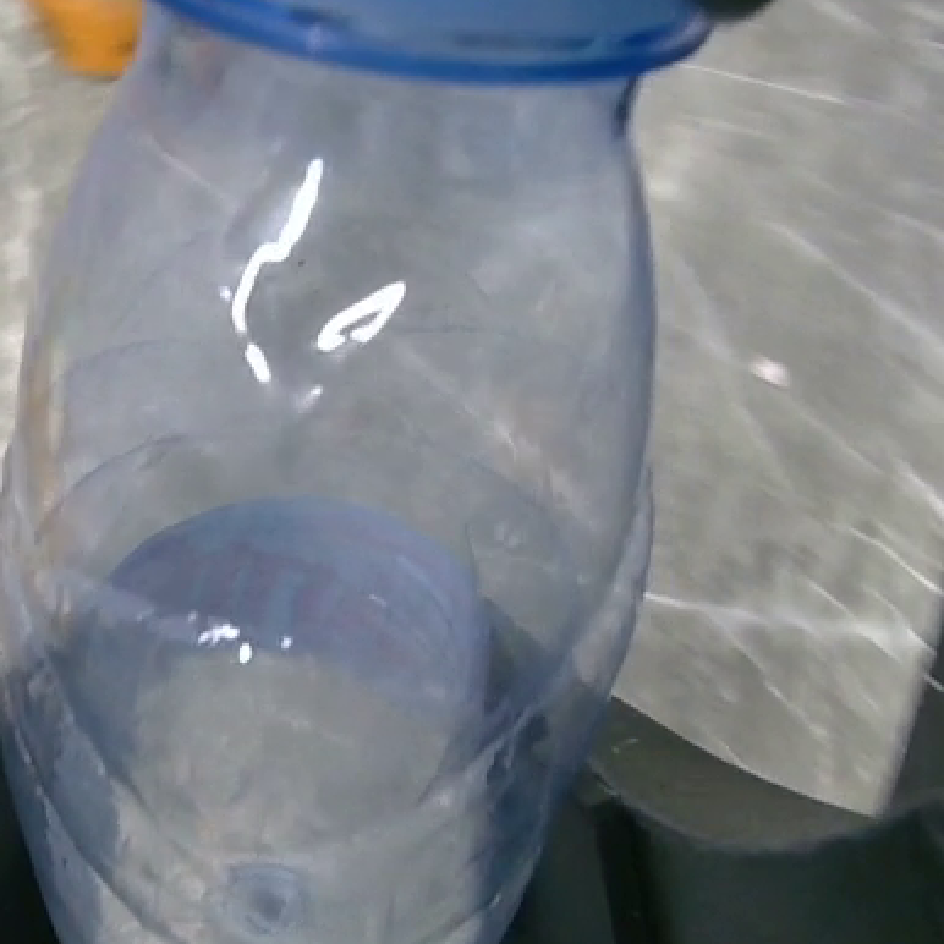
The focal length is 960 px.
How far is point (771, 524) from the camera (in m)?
0.313
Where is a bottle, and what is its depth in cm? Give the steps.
Location: (438, 331)
Edges: (7, 449), (649, 517)
Apparent span = √((649 - 7)² + (517 - 449)²) = 646 px
Real span ≈ 22.7 cm
Distance = focal length · real span / apparent span = 960 · 22.7 / 646 = 33.7 cm
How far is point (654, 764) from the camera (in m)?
0.082
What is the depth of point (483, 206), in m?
0.347
